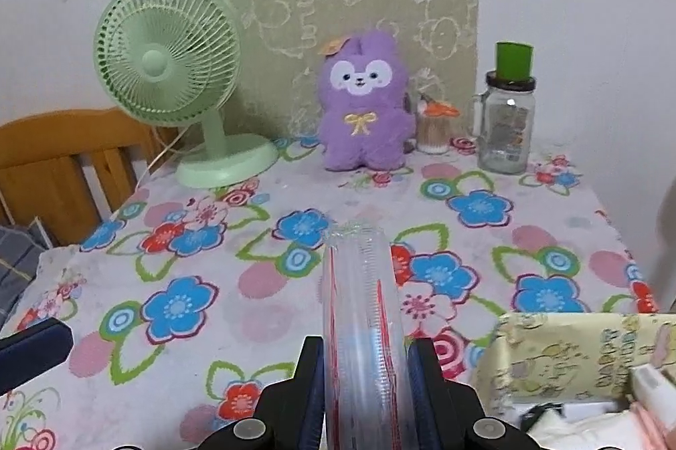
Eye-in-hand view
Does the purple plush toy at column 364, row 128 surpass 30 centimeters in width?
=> No
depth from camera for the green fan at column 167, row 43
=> Around 41 centimeters.
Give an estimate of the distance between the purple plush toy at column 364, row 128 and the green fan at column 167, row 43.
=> Roughly 29 centimeters in a straight line.
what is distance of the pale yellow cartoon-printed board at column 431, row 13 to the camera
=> Approximately 57 centimeters.
